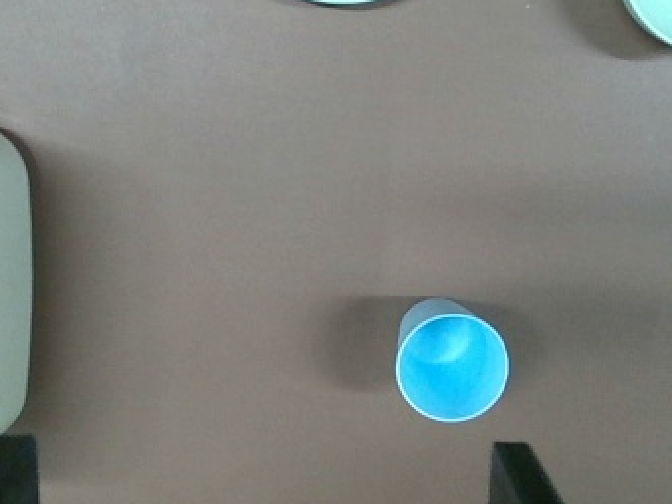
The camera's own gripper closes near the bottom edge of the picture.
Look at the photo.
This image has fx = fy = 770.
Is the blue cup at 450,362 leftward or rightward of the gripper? right
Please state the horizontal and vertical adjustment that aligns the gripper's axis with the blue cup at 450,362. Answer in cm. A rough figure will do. 11 to the right, 10 down
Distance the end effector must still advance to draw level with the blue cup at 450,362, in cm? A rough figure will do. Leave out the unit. 42
